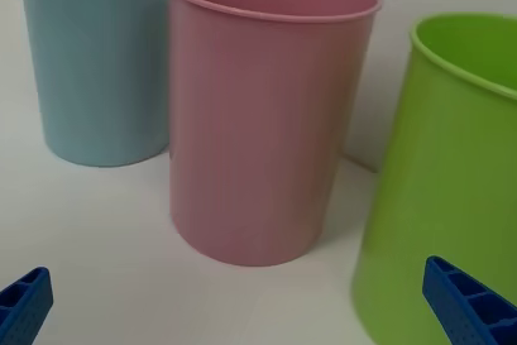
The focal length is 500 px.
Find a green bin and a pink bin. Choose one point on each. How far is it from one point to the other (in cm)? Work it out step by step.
Green bin: at (464, 159), depth ≈ 26.8 cm
Pink bin: at (264, 84), depth ≈ 33.4 cm
Difference across the image ≈ 11.5 cm
Depth difference = 33.4 − 26.8 = 6.6 cm
Total distance = √(difference across the image² + depth difference²) = √(11.5² + 6.6²) = 13.3 cm
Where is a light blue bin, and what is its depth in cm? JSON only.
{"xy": [95, 15], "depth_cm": 44.5}
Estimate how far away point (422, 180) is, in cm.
29.5
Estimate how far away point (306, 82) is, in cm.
33.6
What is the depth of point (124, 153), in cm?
52.8
